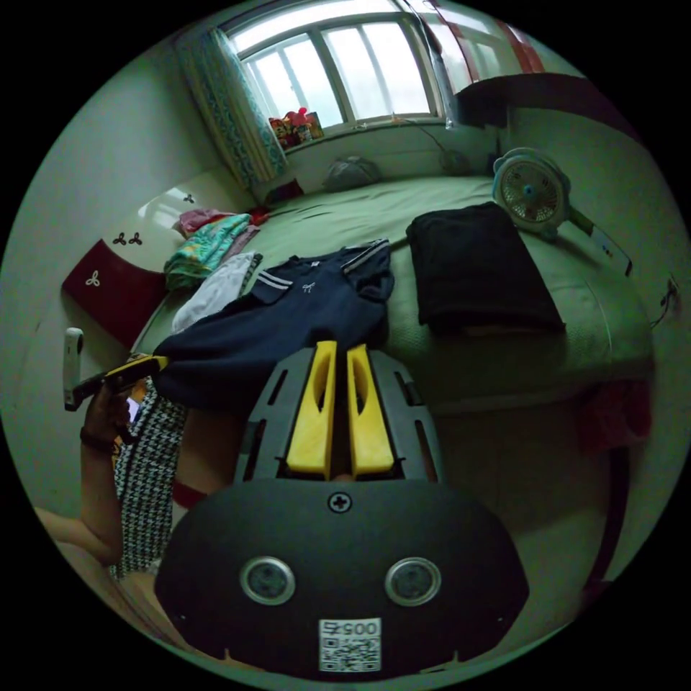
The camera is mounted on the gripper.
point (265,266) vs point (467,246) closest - point (467,246)
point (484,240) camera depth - 32.6 centimetres
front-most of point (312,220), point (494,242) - point (494,242)
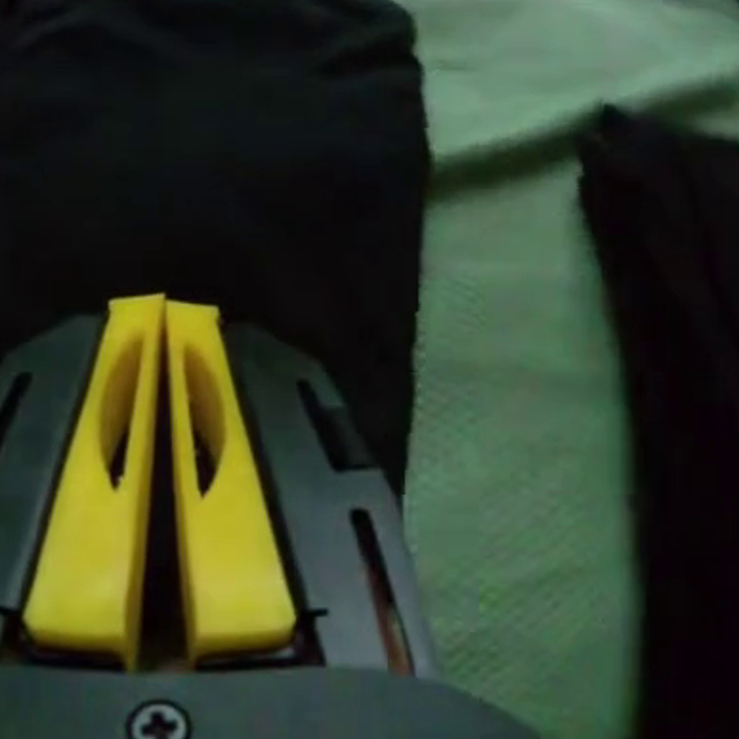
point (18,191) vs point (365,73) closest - point (18,191)
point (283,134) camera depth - 25.9 centimetres
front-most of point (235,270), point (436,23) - point (235,270)
